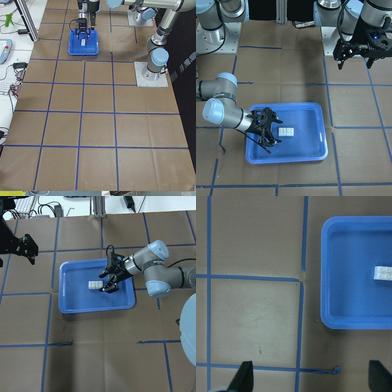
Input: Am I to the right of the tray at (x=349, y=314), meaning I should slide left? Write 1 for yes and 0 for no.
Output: 0
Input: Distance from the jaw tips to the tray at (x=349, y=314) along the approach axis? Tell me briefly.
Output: The along-axis distance from the fingertips to the tray at (x=349, y=314) works out to 32.7 cm.
